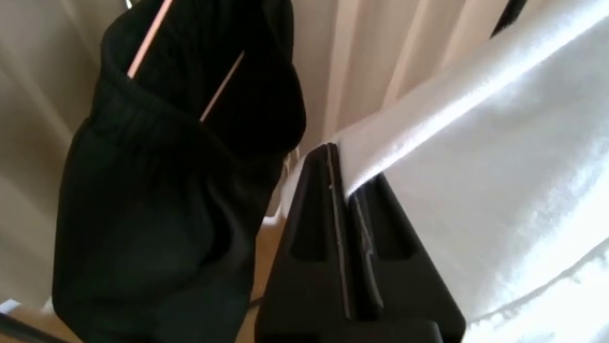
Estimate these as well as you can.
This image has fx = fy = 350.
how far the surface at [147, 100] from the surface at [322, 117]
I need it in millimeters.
About 865 mm apart.
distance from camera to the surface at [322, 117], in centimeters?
106.1 cm, roughly.
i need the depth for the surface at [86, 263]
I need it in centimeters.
The surface at [86, 263] sits about 21.7 cm away.
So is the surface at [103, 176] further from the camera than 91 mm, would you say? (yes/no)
Yes.
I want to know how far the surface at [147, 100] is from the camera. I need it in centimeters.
I'd estimate 21.8 cm.
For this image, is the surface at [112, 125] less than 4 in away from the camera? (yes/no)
No.
